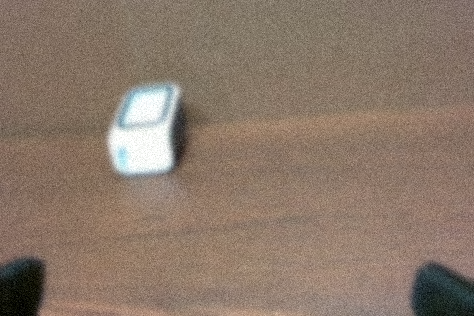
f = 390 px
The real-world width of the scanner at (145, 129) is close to 11.1 cm.
